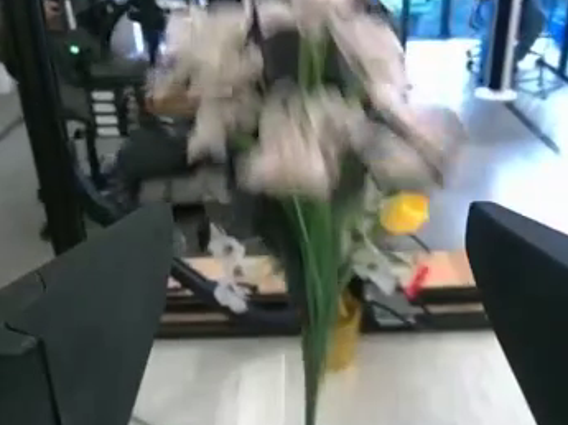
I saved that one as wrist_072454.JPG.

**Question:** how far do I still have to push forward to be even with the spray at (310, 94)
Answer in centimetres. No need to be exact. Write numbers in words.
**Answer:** fourteen centimetres

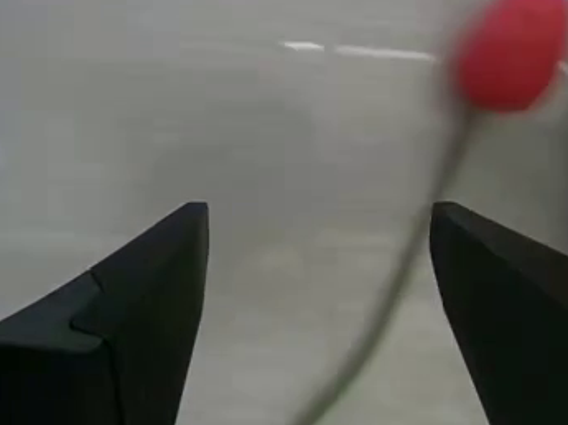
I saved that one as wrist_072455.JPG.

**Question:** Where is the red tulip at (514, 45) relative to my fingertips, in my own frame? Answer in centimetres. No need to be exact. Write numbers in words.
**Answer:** right: seven centimetres; up: two centimetres; forward: nine centimetres

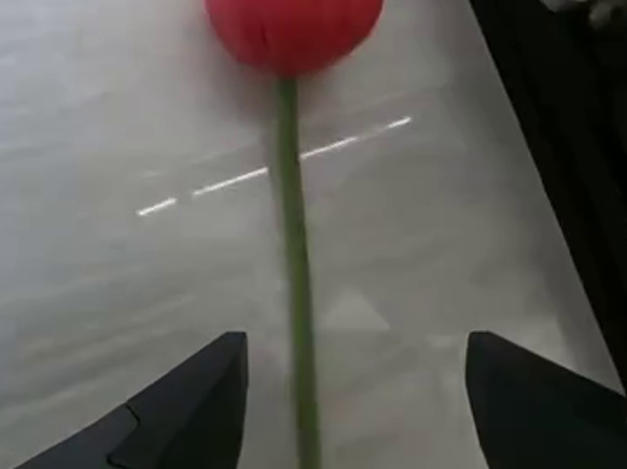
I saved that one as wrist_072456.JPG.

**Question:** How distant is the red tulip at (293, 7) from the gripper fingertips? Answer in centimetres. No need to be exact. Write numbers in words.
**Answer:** seven centimetres

